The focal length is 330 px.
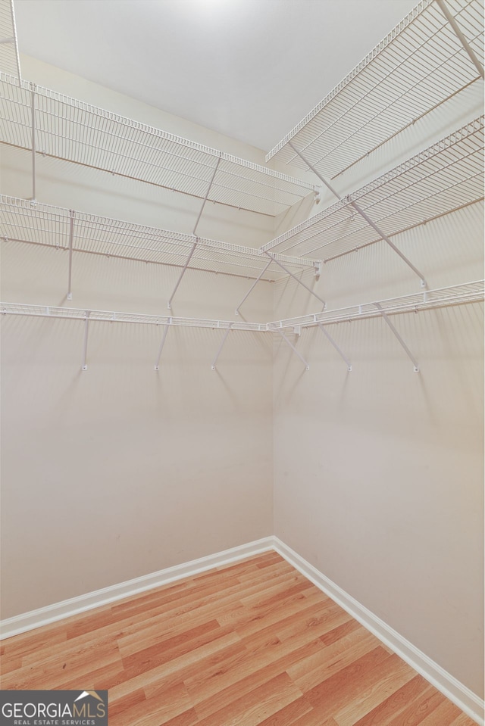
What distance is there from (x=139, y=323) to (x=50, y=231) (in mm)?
677

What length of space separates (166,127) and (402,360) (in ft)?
6.91

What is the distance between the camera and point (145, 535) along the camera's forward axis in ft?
6.95

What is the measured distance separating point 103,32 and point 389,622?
3.29 metres

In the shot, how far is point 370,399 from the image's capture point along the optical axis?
1840 mm

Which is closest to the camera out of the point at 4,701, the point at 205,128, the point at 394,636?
the point at 4,701

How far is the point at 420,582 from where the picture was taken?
156 cm

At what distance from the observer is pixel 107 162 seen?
2.00 metres

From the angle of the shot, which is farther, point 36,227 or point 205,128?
point 205,128

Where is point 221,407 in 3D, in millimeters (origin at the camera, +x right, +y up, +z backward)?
(-151, -323, -2420)

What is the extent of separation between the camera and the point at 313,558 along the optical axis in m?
2.21

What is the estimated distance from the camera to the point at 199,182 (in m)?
2.19

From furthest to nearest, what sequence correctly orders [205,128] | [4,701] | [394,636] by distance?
[205,128], [394,636], [4,701]

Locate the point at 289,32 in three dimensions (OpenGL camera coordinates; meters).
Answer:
(0.23, 1.62, -1.64)

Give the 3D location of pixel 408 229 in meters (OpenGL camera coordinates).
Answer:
(0.83, 0.67, -1.67)

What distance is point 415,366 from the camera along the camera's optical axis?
160cm

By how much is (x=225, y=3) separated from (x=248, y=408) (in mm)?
2218

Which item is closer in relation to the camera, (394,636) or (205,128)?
(394,636)

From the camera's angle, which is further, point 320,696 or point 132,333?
point 132,333

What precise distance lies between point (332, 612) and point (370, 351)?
58.7 inches

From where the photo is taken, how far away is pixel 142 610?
6.30ft

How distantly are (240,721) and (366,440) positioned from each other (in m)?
1.32

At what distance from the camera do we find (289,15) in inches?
61.2
